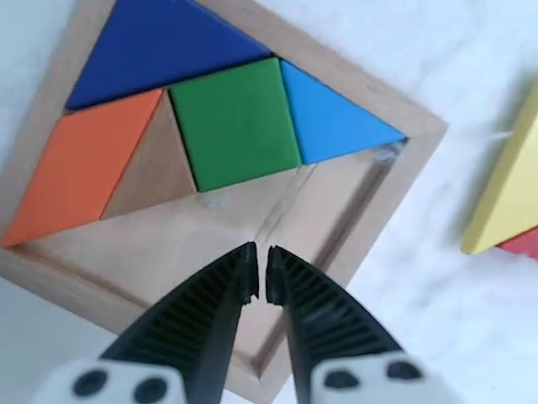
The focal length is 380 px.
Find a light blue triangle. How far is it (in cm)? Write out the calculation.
Pixel: (332, 114)
Endpoints: (304, 161), (343, 97)
Span in pixels = sqrt((343 - 304)^2 + (161 - 97)^2) = 75 px
Real span: about 2.5 cm
Distance from the camera = focal length * real span / span in pixels = 380 * 2.5 / 75 = 12.7 cm
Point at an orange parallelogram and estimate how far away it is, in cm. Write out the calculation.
Pixel: (76, 177)
Endpoints: (45, 147), (118, 184)
Span in pixels = sqrt((118 - 45)^2 + (184 - 147)^2) = 82 px
Real span: about 2.7 cm
Distance from the camera = focal length * real span / span in pixels = 380 * 2.7 / 82 = 12.5 cm
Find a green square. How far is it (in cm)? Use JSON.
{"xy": [236, 122], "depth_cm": 12.9}
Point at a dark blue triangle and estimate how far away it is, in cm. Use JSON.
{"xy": [160, 43], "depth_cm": 12.6}
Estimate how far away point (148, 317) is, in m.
0.094
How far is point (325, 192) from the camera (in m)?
0.142
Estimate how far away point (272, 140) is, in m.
0.130
